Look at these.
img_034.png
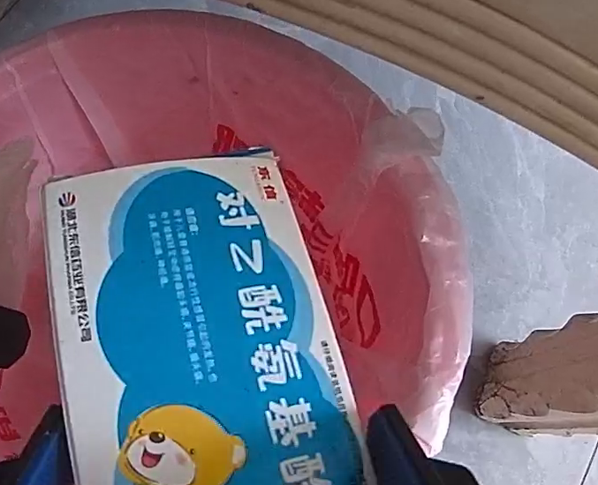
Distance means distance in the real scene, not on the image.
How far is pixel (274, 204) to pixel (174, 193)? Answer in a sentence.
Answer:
Taking depth into account, pixel (274, 204) and pixel (174, 193) are 24 mm apart.
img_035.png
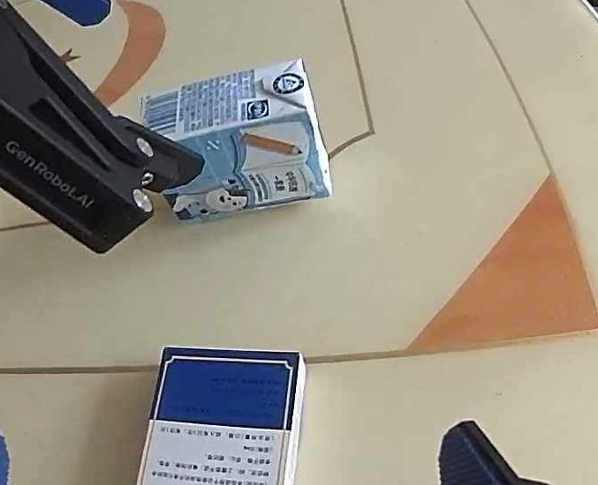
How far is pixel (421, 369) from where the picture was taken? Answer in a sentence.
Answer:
The distance between the camera and pixel (421, 369) comes out to 234 mm.
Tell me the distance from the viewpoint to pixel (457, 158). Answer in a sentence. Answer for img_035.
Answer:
The distance between the camera and pixel (457, 158) comes out to 303 mm.
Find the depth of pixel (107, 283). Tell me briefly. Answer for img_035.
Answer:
Pixel (107, 283) is at a depth of 283 mm.
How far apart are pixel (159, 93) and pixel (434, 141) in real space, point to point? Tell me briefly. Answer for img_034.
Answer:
The straight-line distance between pixel (159, 93) and pixel (434, 141) is 143 mm.
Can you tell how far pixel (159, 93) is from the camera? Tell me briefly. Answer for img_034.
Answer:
The depth of pixel (159, 93) is 265 mm.
